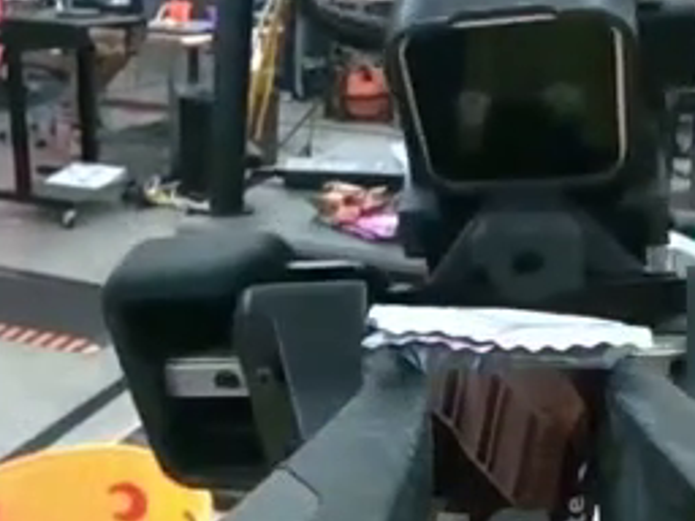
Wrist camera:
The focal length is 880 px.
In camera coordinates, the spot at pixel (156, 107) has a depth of 5425 mm.
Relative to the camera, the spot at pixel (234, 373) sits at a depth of 196 mm.
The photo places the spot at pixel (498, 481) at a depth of 107 mm.
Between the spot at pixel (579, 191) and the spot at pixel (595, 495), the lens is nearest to the spot at pixel (595, 495).
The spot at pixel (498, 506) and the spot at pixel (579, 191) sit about 88 mm from each other.
